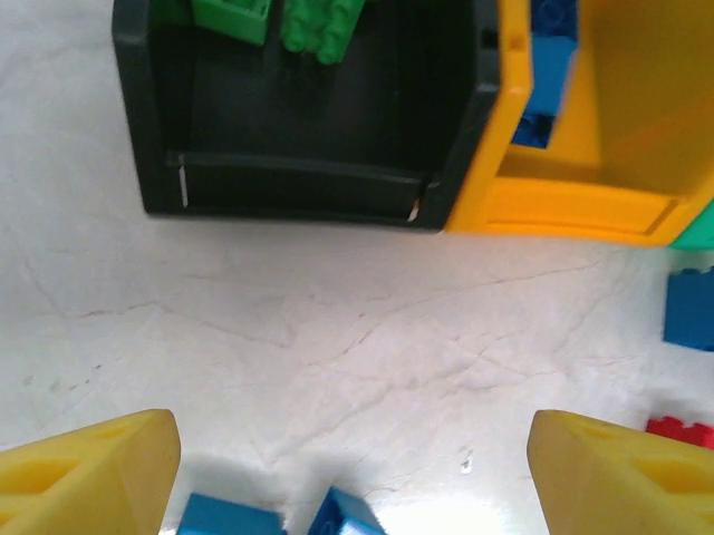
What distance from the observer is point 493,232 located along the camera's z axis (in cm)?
19.3

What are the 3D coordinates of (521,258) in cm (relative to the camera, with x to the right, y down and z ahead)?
(9.0, -0.6, 23.1)

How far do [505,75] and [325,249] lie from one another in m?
0.104

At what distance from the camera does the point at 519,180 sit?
0.181 m

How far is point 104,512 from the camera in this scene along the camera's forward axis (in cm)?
6.7

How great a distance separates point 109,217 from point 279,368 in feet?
0.320

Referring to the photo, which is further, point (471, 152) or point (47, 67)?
point (47, 67)

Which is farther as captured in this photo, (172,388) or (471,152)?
(172,388)

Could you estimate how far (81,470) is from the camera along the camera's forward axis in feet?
0.212

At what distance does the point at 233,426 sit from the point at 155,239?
0.088m

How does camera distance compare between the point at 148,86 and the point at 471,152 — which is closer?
the point at 148,86

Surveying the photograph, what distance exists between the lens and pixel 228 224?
0.647 feet

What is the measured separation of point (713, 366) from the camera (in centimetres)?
25.3

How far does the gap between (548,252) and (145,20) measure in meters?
0.209

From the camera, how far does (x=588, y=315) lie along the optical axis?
0.236 m

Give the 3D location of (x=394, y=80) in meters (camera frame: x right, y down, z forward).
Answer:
(0.022, -0.096, 0.222)

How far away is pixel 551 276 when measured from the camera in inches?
9.21
